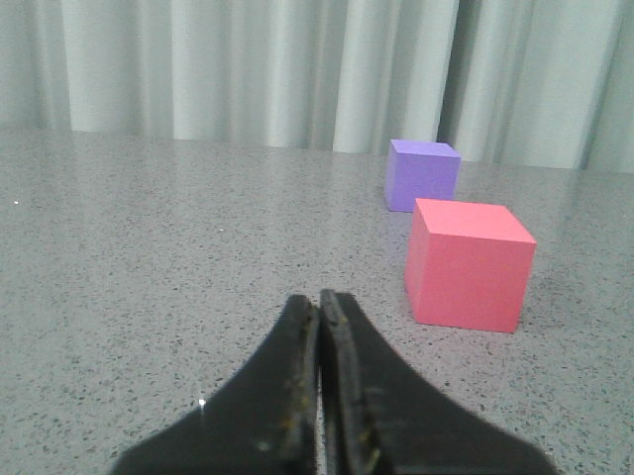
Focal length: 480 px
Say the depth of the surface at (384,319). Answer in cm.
29.6 centimetres.
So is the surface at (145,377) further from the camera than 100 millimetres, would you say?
Yes.
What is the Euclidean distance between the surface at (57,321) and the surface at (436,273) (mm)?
215 millimetres.
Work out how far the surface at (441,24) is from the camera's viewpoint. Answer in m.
0.646 metres.
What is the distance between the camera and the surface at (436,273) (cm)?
28.3 centimetres.
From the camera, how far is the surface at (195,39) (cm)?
65.1 centimetres.
